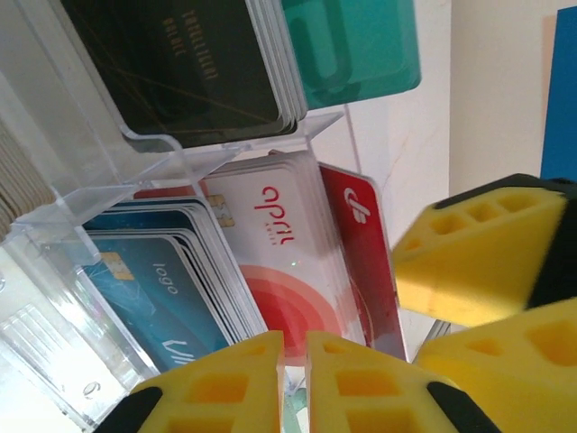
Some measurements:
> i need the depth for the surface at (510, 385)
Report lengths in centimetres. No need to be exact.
7 centimetres from the camera.
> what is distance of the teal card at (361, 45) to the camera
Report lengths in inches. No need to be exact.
The camera is 4 inches from the teal card at (361, 45).
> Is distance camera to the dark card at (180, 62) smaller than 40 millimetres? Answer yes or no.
No.
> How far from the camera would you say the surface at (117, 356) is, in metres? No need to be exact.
The surface at (117, 356) sits about 0.16 metres away.
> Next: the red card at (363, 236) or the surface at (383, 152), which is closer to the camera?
The red card at (363, 236) is the nearer one.
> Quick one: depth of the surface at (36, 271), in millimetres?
I'd estimate 126 millimetres.
